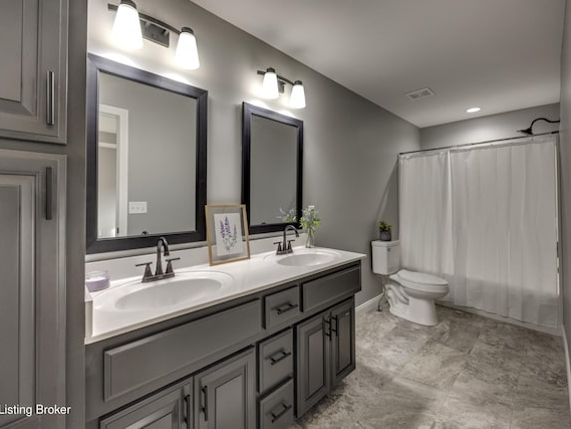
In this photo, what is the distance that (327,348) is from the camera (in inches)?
63.6

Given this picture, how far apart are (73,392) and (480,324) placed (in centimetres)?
346

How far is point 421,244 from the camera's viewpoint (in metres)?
3.23

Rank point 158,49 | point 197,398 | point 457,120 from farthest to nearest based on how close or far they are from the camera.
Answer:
1. point 457,120
2. point 158,49
3. point 197,398

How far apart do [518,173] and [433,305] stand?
1.57 meters

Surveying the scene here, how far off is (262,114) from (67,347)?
167cm

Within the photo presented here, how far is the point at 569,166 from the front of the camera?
66.5 inches

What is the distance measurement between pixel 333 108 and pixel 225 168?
4.70 feet

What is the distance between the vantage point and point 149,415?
88 cm

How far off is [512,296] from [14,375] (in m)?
3.60

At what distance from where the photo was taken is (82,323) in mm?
704

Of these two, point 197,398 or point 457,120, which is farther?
point 457,120

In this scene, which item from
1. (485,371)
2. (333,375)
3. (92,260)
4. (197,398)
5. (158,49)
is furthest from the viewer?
(485,371)

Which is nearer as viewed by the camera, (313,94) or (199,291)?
(199,291)

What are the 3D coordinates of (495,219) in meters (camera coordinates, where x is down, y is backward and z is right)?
(0.05, -2.76, 2.17)

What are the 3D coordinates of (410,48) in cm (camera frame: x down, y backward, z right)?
(-126, -201, 95)

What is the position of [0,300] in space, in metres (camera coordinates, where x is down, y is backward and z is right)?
(0.20, -0.58, -0.65)

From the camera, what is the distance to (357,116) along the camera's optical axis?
2.87m

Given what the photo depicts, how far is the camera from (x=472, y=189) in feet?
9.50

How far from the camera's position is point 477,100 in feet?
9.80

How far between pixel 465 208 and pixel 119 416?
132 inches

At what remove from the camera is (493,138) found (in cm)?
347

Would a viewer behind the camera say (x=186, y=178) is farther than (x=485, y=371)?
No
